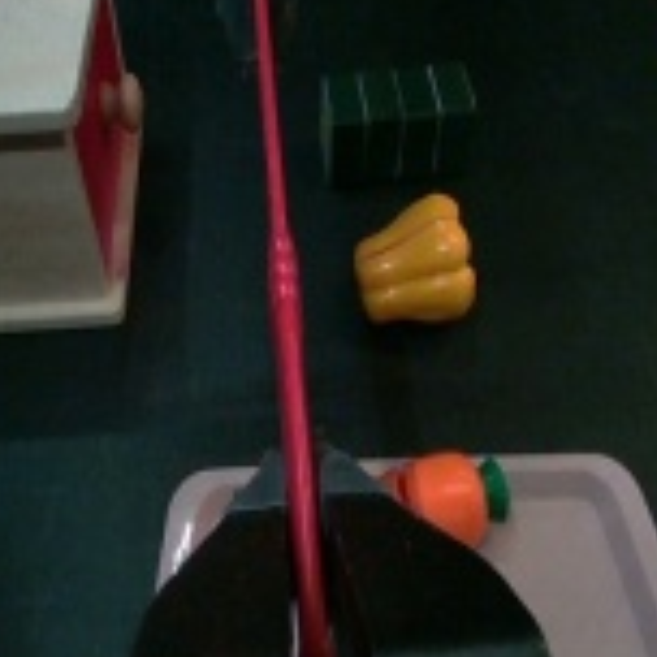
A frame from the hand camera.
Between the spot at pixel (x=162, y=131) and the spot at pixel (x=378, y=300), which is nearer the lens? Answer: the spot at pixel (x=378, y=300)
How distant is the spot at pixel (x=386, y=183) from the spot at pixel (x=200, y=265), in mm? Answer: 129 mm
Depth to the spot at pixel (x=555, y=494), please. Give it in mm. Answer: 327 mm
